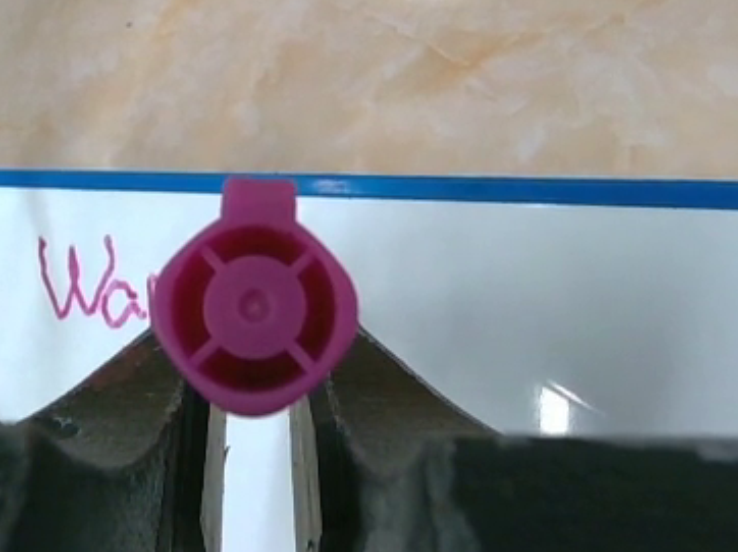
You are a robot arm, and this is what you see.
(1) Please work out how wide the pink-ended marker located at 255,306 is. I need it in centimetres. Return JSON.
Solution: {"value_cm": 1.7}
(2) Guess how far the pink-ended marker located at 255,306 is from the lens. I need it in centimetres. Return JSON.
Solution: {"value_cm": 7.4}
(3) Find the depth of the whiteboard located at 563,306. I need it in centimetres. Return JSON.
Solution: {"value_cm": 17.6}
